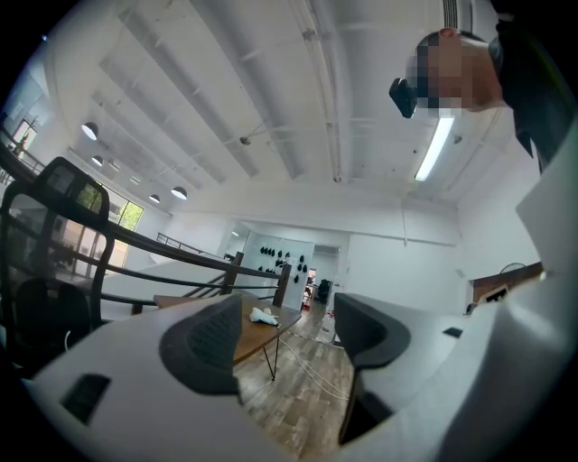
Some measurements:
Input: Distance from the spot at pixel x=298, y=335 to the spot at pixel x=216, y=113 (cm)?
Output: 484.3 cm
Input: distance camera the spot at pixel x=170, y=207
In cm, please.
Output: 541.8 cm
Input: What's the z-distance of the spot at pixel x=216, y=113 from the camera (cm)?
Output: 224.5 cm
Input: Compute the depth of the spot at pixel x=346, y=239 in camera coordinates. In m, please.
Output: 4.290 m
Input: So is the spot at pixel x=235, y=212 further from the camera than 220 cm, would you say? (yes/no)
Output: Yes
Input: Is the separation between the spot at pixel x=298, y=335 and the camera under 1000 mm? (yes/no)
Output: No
